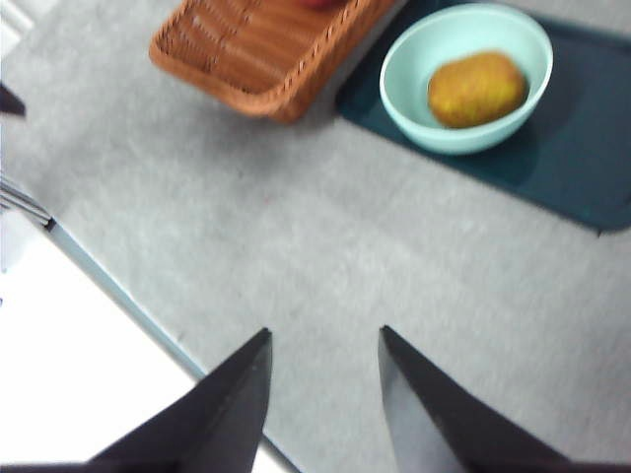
Looking at the image, are the gripper's fingertips to the left or to the right of the fruit at (x=475, y=89)?
left
So, are my fingers currently left of the bowl at (x=414, y=59)? Return a boolean.
True
Considering only down and up in the image, which one brings the gripper closer to the bowl at (x=414, y=59)?
up
Does moving the gripper forward 60 centimeters result in the fingertips stopping short of the bowl at (x=414, y=59)? Return a boolean.
False
